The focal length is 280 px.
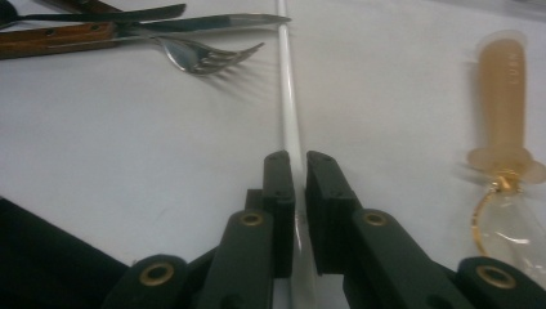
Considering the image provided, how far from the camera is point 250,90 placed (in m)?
0.148

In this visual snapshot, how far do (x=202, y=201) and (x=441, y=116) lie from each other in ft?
0.384

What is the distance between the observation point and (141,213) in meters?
0.112

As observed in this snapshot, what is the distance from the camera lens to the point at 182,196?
0.116m

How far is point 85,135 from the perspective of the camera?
0.136m

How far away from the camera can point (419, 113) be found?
0.442ft

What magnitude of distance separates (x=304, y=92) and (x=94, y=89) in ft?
0.377

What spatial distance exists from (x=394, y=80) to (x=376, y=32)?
42 millimetres

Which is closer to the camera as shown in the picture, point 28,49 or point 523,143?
point 523,143

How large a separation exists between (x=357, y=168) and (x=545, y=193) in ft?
0.239

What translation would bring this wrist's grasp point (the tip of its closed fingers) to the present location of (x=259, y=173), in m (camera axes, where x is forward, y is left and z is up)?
(0.008, 0.015, -0.001)

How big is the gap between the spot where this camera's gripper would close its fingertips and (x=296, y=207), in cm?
2.2

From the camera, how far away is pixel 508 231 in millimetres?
103

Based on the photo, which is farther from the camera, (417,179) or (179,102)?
(179,102)

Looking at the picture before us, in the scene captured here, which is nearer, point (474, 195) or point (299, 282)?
point (299, 282)

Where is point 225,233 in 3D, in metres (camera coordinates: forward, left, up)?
(0.064, 0.011, -0.018)

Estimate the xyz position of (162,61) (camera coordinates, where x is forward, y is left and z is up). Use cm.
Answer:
(16.4, 6.4, 5.5)

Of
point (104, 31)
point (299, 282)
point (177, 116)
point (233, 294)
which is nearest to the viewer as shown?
point (233, 294)

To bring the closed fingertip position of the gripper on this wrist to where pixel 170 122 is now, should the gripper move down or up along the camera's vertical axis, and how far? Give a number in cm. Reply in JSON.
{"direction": "up", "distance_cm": 2.2}

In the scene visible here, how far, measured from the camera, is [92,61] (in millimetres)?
166

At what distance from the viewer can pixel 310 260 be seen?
83 mm

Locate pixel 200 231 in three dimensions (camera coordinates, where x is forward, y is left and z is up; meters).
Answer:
(0.107, 0.028, -0.029)

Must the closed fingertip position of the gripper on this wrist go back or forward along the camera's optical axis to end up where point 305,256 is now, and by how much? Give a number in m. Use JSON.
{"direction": "back", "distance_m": 0.028}

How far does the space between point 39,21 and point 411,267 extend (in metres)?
0.254

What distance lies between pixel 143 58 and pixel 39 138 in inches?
2.70

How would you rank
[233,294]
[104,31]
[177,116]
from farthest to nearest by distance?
[104,31] > [177,116] > [233,294]

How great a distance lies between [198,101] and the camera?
0.476 feet
